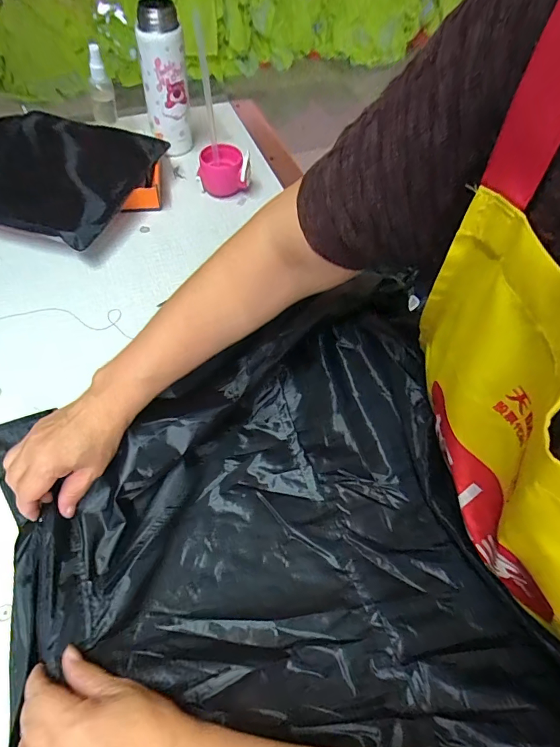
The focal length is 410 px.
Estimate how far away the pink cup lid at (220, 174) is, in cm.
65.4
